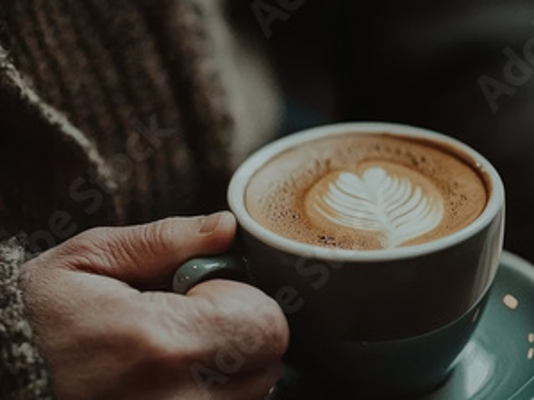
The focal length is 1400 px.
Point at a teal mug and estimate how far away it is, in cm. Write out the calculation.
Location: (367, 288)
Edge pixels: (177, 274), (484, 291)
Size in the image = √((484 - 177)² + (291 - 274)²) = 307 px
Real size ≈ 10.9 cm
Distance = focal length × real size / size in the image = 1400 × 10.9 / 307 = 49.7 cm
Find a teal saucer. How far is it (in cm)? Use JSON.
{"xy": [475, 384], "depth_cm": 53.8}
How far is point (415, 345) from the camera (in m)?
0.50
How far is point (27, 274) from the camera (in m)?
0.50
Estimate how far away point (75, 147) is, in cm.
58.6
